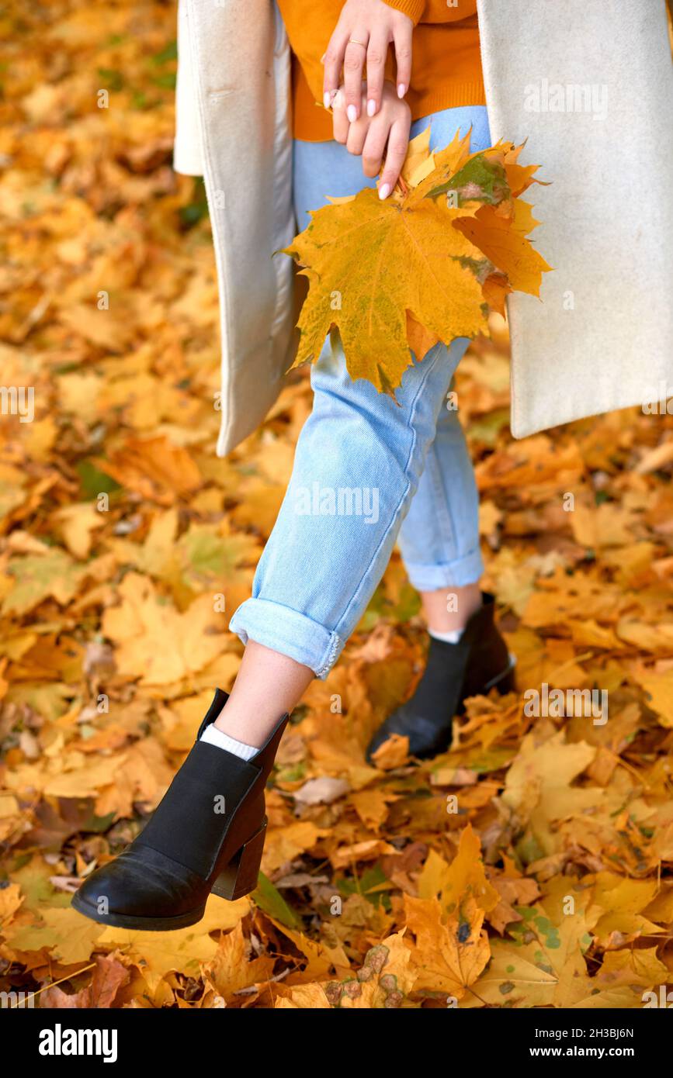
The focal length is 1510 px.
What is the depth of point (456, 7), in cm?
153.6
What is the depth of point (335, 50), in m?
1.503
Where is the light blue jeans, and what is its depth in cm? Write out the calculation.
Position in the image: (363, 468)
Edges: (324, 675), (415, 123)
Apparent size = sqrt((415 - 324)^2 + (675 - 123)^2) = 559 px
Real size ≈ 54.9 cm
Depth = focal length * real size / apparent size = 1510 * 54.9 / 559 = 148.3 cm
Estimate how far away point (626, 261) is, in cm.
164.6
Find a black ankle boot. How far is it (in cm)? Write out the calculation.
Position in the image: (189, 842)
Edges: (119, 926), (286, 715)
Apparent size = sqrt((286 - 119)^2 + (926 - 715)^2) = 269 px
Real size ≈ 25.4 cm
Depth = focal length * real size / apparent size = 1510 * 25.4 / 269 = 142.6 cm
